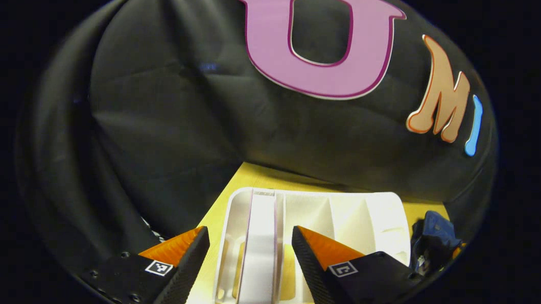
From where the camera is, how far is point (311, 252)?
93 millimetres

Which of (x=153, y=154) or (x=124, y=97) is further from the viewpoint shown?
(x=153, y=154)

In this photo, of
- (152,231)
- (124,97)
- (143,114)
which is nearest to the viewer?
(124,97)

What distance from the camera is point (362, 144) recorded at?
0.360m

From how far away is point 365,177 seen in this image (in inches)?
17.06

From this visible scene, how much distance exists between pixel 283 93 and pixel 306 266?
0.347 meters

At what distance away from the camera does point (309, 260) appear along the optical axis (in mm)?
91

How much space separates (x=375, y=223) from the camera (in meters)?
0.223

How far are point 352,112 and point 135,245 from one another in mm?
755

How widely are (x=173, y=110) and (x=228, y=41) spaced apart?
0.232 m

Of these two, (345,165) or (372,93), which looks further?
(345,165)

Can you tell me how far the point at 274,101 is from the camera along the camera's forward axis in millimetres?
360

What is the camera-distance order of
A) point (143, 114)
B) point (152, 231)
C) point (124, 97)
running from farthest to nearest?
point (152, 231) → point (143, 114) → point (124, 97)

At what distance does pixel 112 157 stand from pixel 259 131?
413mm

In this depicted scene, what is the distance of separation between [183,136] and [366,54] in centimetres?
47.1

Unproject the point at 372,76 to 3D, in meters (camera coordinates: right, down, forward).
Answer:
(0.181, -0.149, 0.215)

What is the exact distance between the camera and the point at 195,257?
8.7cm

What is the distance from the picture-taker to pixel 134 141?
0.298 metres

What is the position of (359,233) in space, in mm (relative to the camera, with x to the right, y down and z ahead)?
(183, 179, 250)

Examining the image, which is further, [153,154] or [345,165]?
[345,165]

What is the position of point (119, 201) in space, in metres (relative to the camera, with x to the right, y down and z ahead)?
(-0.427, 0.159, 0.294)

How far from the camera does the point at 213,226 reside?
34.7 centimetres

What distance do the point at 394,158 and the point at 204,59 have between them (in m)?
0.552
